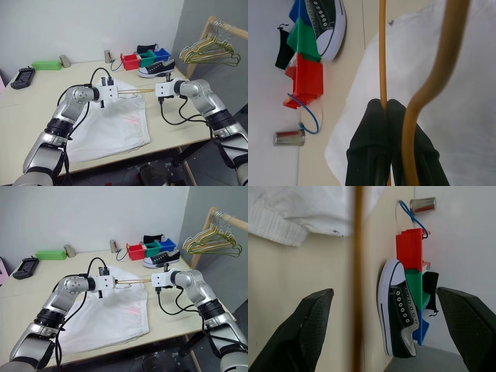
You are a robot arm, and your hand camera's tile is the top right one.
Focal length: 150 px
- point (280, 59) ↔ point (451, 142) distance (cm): 59.2
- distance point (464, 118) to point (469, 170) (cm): 4.8
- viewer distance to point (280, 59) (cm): 54.3
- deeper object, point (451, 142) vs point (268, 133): point (268, 133)
